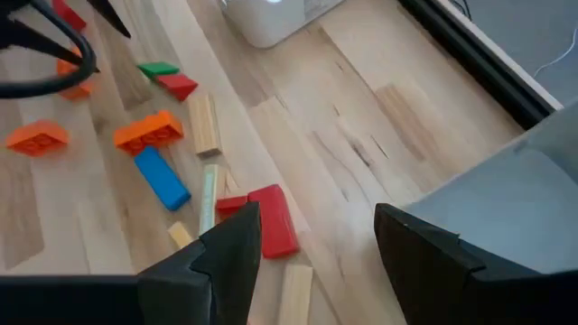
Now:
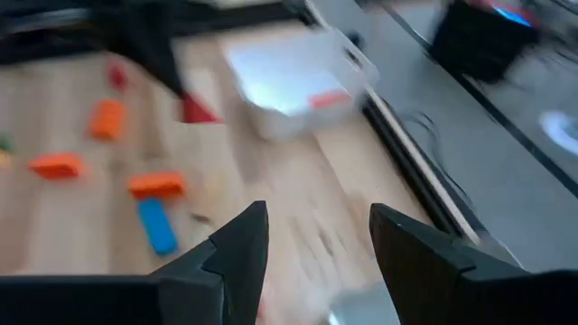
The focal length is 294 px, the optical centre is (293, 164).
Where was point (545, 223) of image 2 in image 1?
out of view
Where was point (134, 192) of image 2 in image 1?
[126, 147]
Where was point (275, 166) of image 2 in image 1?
[278, 77]
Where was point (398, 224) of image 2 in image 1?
on the gripper
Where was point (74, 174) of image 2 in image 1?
[59, 144]
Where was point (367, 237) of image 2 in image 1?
[410, 136]
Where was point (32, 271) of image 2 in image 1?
[50, 252]
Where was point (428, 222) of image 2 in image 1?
[487, 99]
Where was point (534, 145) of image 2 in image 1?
out of view
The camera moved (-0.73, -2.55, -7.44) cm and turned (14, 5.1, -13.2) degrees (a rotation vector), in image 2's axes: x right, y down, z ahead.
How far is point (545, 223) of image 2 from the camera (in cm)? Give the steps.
Same point in image 1: out of view, so can't triangulate
Depth: about 134.0 cm
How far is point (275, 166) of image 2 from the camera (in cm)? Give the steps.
Same point in image 1: (278, 77)
Lens distortion: small
Without the rotation = (278, 77) rotated by (-14, -5.1, 13.2) degrees = (264, 146)
Shift in y = 146 - 166 = -20 px
Pixels from centre = 146 - 164 = -18 px
Depth = (focal length * move down - pixels from centre * move ahead) / shift = (294 * (-2.55) - (-18) * (-7.44)) / (-20) = (-749.7 - 133.92) / (-20) = -883.62 / (-20) = 44.2 cm
